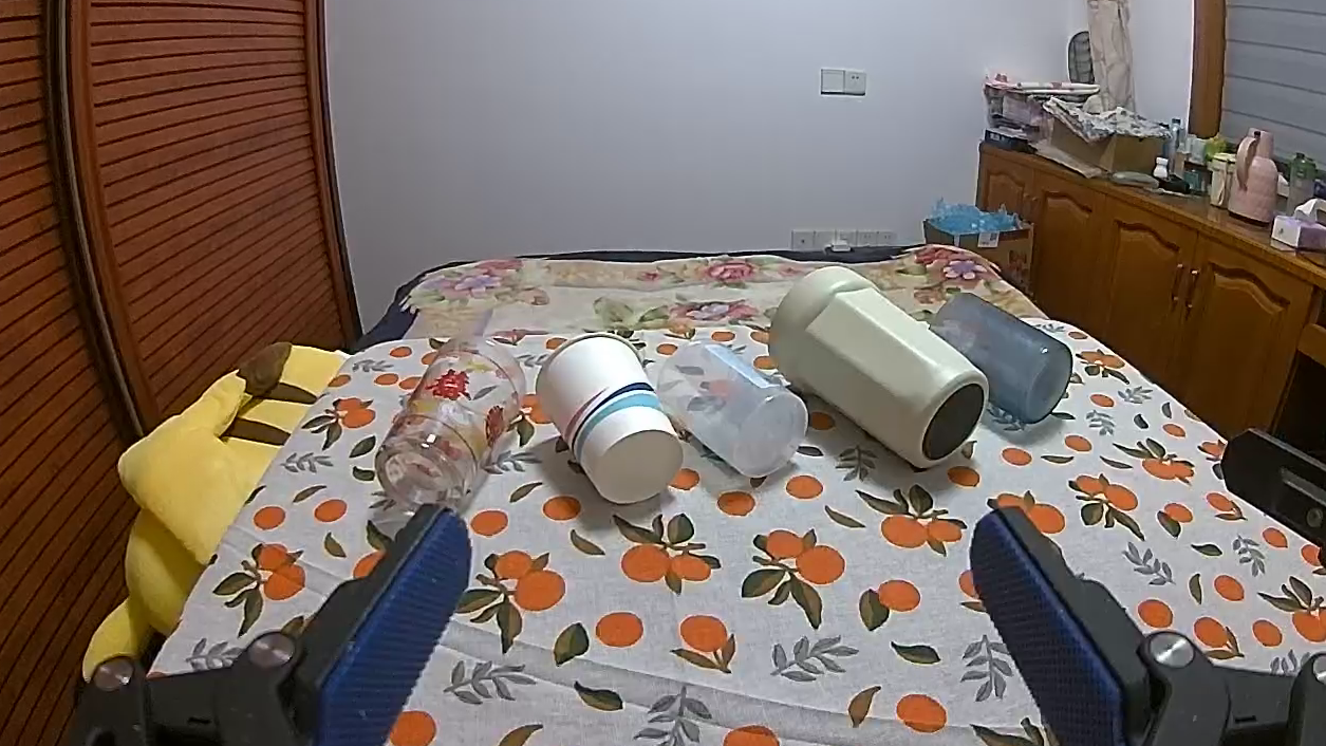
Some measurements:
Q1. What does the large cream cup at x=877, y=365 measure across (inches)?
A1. 3.0

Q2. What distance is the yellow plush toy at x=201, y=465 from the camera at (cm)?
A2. 43.5

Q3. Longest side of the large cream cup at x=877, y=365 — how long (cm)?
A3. 15.0

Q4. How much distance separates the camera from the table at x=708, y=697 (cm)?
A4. 23.2

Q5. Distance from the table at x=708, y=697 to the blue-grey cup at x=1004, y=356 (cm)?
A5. 30.6

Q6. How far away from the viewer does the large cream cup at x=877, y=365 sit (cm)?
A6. 37.8

